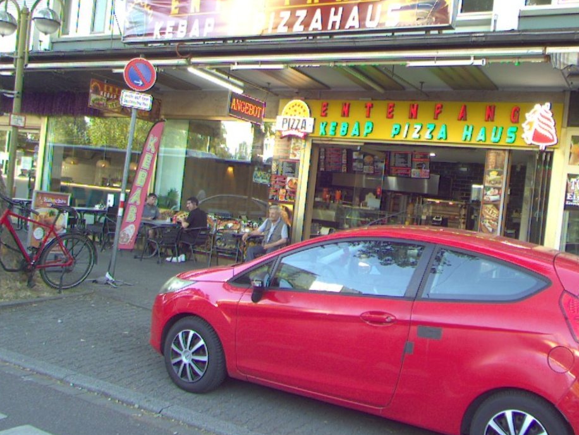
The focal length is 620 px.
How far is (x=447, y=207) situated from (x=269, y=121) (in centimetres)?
592

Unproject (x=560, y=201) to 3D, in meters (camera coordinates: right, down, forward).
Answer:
(3.95, -0.23, 8.88)

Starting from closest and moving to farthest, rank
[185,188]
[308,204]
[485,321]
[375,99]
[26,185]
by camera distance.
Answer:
1. [485,321]
2. [375,99]
3. [308,204]
4. [185,188]
5. [26,185]

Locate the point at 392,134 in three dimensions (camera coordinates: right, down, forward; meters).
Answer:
(1.74, -1.33, 10.33)

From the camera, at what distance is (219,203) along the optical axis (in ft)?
47.2

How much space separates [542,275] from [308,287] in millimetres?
1852

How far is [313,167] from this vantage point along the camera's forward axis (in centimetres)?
1153

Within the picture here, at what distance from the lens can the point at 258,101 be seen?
11.0 metres

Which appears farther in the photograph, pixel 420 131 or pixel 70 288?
pixel 420 131

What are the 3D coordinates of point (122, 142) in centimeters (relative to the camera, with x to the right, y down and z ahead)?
(-572, -248, 2190)

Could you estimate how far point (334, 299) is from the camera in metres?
4.33

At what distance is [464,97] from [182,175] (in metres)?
6.32

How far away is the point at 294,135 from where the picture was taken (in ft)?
37.2

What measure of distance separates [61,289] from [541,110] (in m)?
7.05

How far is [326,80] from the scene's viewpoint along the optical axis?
410 inches

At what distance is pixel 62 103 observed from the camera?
14718mm

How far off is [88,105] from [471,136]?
22.6 ft

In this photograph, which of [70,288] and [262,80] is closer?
[70,288]

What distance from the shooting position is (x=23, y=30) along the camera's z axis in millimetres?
10481

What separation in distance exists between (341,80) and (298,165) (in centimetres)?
181

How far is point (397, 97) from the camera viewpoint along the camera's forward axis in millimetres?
10404

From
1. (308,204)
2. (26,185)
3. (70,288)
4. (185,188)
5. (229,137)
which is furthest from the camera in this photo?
(26,185)

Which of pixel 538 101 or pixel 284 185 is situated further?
pixel 284 185
